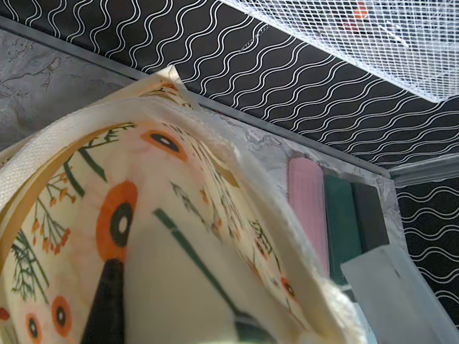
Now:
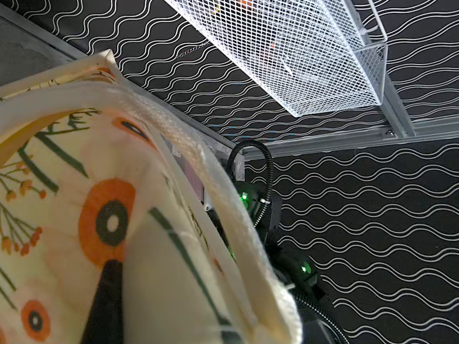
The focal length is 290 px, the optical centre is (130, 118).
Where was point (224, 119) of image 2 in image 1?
[348, 133]
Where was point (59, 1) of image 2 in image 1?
[131, 35]
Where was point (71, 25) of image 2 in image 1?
[146, 56]
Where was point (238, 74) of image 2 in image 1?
[347, 70]
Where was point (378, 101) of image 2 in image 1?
out of view
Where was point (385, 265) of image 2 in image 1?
out of view
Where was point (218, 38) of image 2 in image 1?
[275, 17]
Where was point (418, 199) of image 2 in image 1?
out of view
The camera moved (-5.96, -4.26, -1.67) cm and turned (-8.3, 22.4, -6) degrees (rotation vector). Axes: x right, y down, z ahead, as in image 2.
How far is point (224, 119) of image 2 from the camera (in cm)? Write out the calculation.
Match in image 1: (348, 133)
Lens distortion: small
Without the rotation = (348, 133) rotated by (8.3, -22.4, 6) degrees = (205, 105)
Shift in x = 205 - 224 = -19 px
Pixels from centre = 205 - 130 = 75 px
Depth = (focal length * move right - pixels from centre * move ahead) / shift = (290 * (-5.96) - 75 * (-1.67)) / (-19) = (-1728.4 - (-125.25)) / (-19) = -1603.15 / (-19) = 84.4 cm
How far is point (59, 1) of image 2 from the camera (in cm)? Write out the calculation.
Match in image 1: (131, 35)
Lens distortion: small, but non-square pixels can throw off triangulation
Estimated depth ~ 49.4 cm
